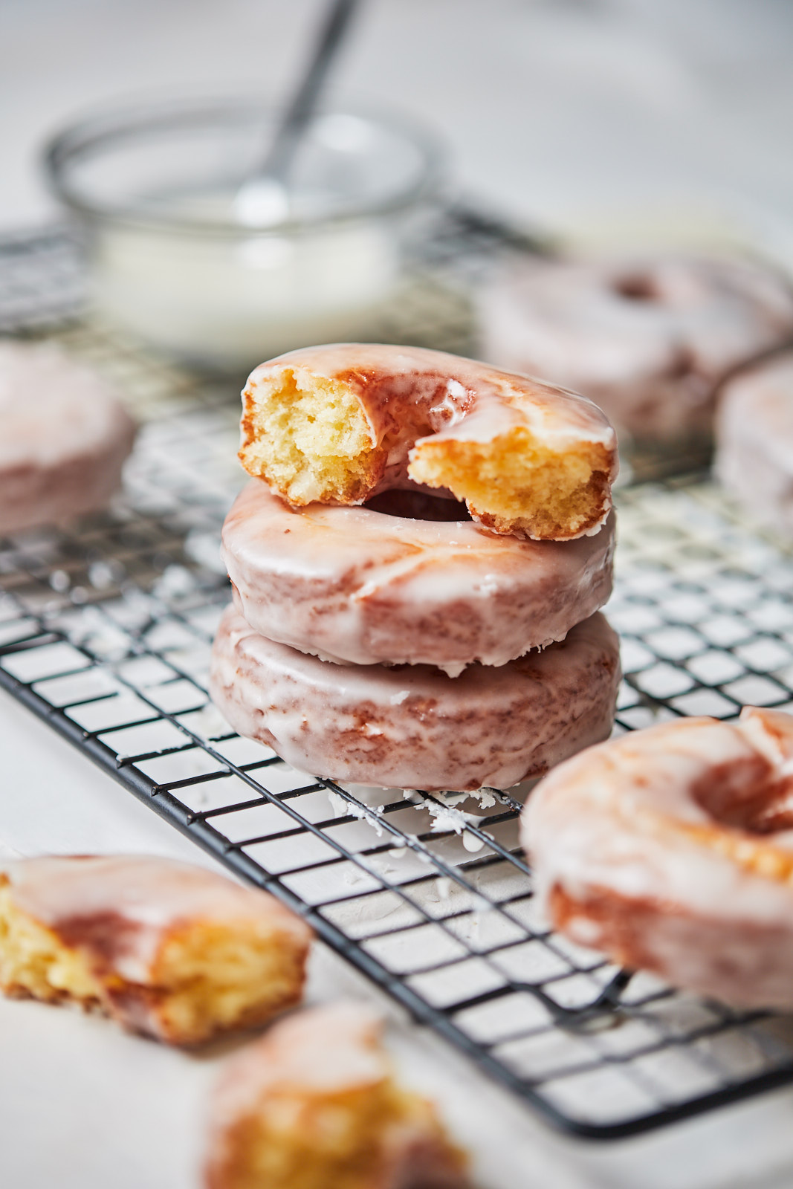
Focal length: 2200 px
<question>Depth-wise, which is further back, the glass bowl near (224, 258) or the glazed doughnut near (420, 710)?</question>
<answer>glass bowl</answer>
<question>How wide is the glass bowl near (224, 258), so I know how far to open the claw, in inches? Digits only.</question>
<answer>4.1</answer>
